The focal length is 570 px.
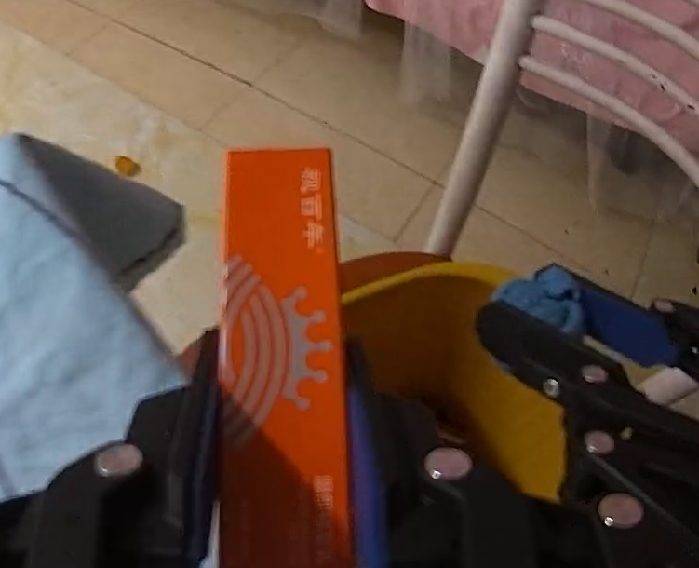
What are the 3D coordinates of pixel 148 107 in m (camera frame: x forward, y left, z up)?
(1.259, 0.474, 0.416)

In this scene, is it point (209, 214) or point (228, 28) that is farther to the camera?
point (228, 28)

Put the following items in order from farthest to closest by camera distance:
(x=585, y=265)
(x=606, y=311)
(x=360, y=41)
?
(x=360, y=41)
(x=585, y=265)
(x=606, y=311)

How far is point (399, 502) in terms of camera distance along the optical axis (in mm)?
81

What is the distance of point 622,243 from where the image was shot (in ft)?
3.933

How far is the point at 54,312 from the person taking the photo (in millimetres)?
198

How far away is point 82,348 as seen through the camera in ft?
0.637

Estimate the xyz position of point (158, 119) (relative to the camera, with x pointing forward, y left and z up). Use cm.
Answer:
(124.1, 44.0, 37.9)

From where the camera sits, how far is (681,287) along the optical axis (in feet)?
3.824

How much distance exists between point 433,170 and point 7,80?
1.128 m

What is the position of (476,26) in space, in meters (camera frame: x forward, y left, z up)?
(1.074, -0.271, 0.516)

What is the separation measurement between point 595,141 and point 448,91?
14.21 inches

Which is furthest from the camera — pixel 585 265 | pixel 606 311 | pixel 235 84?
pixel 235 84

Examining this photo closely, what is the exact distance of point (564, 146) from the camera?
128.0 cm

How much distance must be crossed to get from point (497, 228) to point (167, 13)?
107.4 cm

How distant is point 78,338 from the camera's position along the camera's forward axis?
0.641 feet

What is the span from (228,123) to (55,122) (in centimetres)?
43.1

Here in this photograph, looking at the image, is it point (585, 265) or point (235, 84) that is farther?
point (235, 84)

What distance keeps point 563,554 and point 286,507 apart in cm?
4.8

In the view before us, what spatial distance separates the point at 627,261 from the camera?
1.180m

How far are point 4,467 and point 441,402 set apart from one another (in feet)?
1.198

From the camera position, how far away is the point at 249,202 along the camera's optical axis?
0.392ft

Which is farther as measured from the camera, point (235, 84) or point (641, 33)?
point (235, 84)
